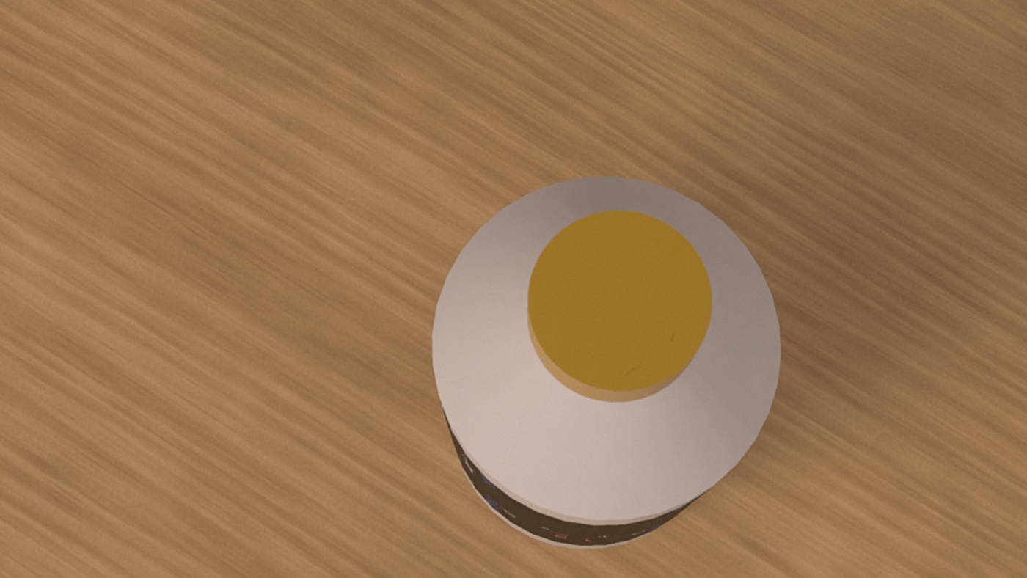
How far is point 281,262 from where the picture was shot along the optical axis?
0.420 meters

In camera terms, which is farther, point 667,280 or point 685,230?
point 685,230

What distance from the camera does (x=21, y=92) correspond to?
1.409ft

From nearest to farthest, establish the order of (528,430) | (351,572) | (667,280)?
(667,280) → (528,430) → (351,572)

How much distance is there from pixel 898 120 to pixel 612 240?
173 millimetres

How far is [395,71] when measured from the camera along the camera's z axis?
43.0 centimetres

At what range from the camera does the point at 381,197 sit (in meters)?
0.424

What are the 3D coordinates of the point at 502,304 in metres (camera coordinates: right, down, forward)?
(-0.002, 0.003, 0.301)

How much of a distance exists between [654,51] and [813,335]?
82mm

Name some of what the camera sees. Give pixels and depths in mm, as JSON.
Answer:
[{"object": "bottle", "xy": [603, 359], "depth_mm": 275}]

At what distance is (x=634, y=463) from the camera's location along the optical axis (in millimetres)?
301

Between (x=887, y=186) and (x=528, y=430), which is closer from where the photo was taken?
(x=528, y=430)

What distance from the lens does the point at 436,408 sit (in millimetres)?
413

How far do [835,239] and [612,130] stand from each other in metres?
0.061

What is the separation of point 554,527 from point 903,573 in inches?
4.03

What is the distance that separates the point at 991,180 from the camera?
16.71 inches

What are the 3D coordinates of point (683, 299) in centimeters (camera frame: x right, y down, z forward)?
(2.8, 0.2, 27.7)

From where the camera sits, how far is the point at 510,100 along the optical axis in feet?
1.407
